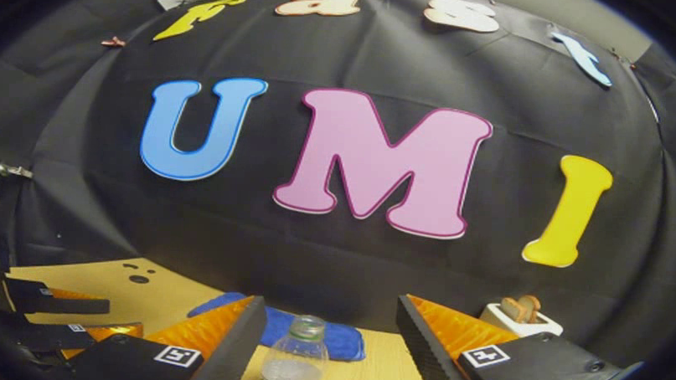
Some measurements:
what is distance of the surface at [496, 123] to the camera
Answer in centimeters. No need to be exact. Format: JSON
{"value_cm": 56}
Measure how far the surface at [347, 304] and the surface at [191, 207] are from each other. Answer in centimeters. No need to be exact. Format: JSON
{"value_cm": 49}
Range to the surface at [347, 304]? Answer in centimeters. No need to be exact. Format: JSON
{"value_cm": 61}
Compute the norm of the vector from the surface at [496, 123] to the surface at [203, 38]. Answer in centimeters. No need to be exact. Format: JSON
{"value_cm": 82}
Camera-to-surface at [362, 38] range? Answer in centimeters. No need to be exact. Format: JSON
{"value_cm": 61}
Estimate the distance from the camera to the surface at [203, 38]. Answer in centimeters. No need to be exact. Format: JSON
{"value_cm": 63}
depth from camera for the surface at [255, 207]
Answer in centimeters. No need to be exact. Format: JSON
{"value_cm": 64}
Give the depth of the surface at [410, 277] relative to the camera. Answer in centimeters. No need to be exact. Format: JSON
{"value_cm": 58}
